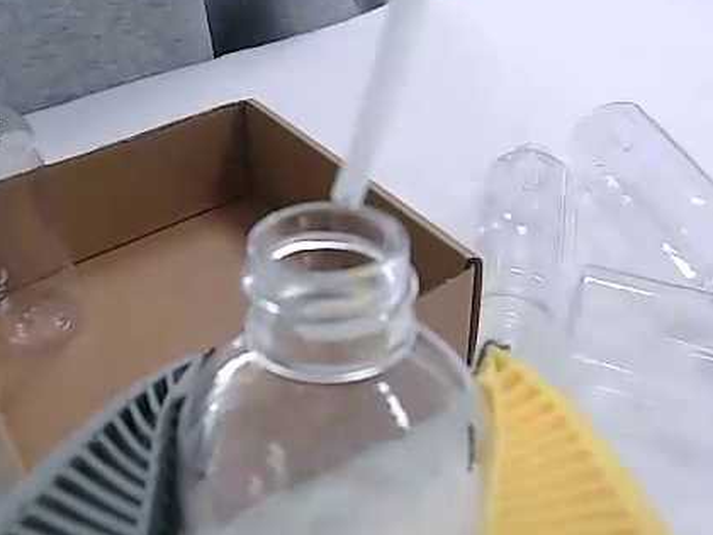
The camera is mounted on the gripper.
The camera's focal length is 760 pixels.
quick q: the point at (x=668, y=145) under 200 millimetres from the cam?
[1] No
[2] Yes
1
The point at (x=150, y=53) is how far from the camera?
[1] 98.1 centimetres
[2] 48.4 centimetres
2
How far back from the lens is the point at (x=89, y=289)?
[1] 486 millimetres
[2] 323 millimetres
2
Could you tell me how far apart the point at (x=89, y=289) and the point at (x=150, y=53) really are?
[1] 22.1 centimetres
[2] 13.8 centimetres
1
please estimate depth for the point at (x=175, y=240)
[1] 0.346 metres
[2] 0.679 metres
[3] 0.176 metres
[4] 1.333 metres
1
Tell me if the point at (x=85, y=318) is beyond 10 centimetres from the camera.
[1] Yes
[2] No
1
